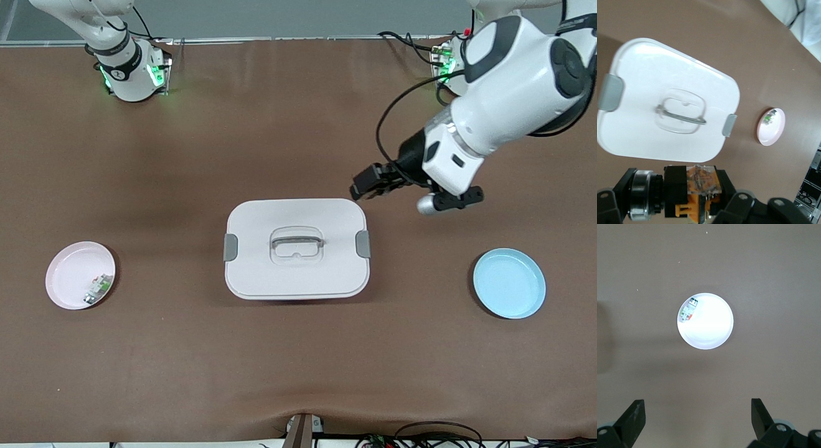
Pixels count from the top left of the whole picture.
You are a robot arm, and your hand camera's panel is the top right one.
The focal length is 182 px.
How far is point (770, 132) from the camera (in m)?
0.846
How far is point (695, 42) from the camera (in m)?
0.545
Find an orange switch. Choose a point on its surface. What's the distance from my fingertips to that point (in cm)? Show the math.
Where the fingertips would meet: at (676, 182), depth ≈ 16.4 cm
Orange switch: at (693, 191), depth ≈ 12.2 cm
Ahead = object depth − fingertip depth = 12.2 − 16.4 = -4.2 cm
Right of the fingertips ≈ 1.4 cm
Down from the fingertips ≈ -1.0 cm
Total distance = √(ahead² + right² + down²) = √((-4.2)² + 1.4² + (-1.0)²) = 4.5 cm
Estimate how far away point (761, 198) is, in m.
1.001
